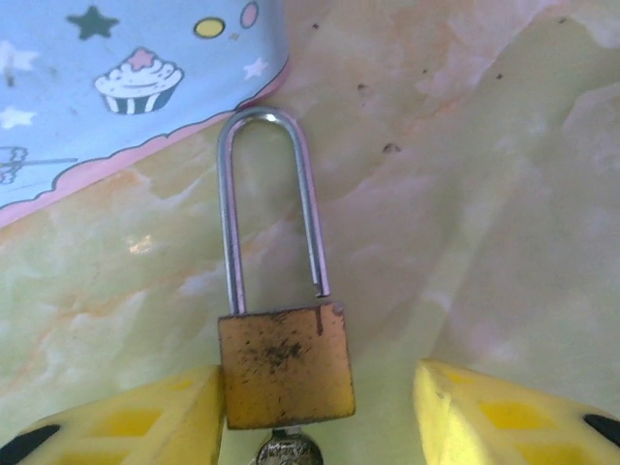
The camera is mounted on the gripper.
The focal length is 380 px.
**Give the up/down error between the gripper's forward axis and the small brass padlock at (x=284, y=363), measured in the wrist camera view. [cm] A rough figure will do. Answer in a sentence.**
You need 1 centimeter up.

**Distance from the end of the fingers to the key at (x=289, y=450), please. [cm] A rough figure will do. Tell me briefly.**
roughly 2 centimeters

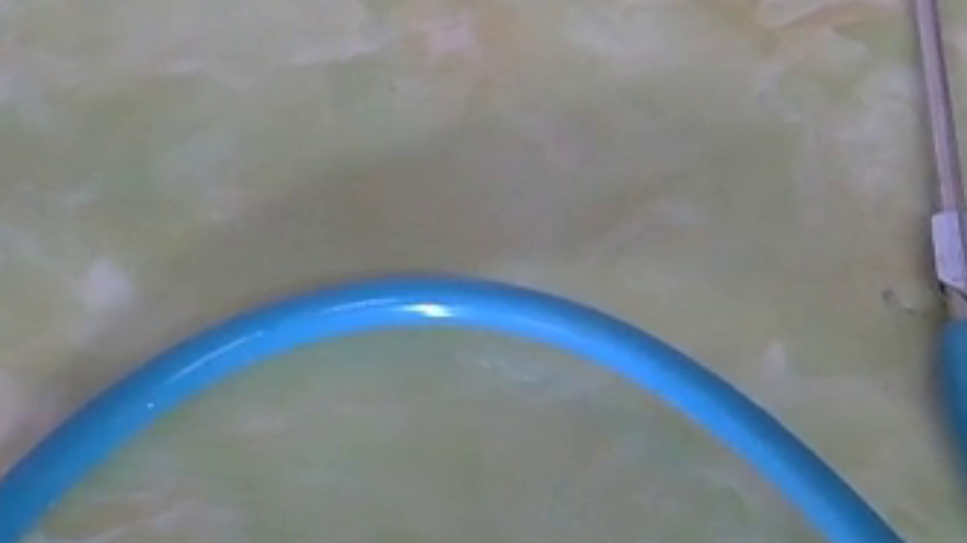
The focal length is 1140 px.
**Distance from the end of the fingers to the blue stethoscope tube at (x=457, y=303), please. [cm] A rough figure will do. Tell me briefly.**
roughly 10 centimeters

